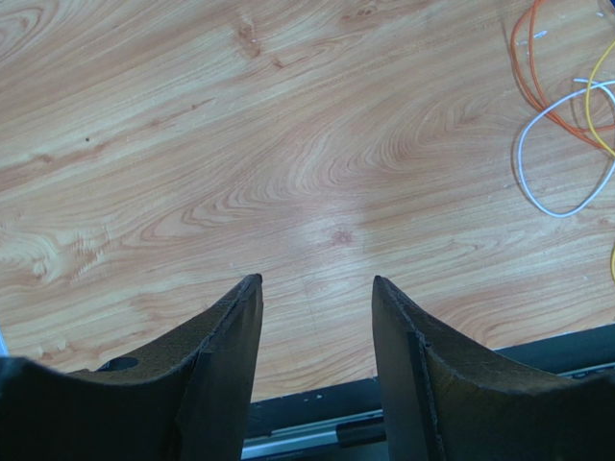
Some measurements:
I'd like the distance from the camera to pixel (449, 181).
A) 152 millimeters
B) 303 millimeters
B

I'd like the distance from the camera to pixel (203, 373).
A) 34 millimeters
B) 72 millimeters
C) 153 millimeters
B

I'd like the distance from the camera to pixel (187, 327).
A) 46 millimeters
B) 96 millimeters
C) 22 millimeters
B

I'd like the distance from the camera to pixel (287, 376).
A) 230 millimeters
B) 530 millimeters
C) 151 millimeters
D) 349 millimeters
D

I'd like the distance from the camera to pixel (476, 142).
A) 644 millimeters
B) 136 millimeters
C) 296 millimeters
C

I'd like the distance from the camera to pixel (20, 303).
A) 248 millimeters
B) 641 millimeters
C) 154 millimeters
D) 398 millimeters
D

camera to pixel (40, 152) distance pls
A) 373 millimeters
B) 116 millimeters
C) 208 millimeters
A

Give an estimate of the distance between pixel (187, 327) and pixel (20, 303).
A) 244 millimeters
B) 392 millimeters
B

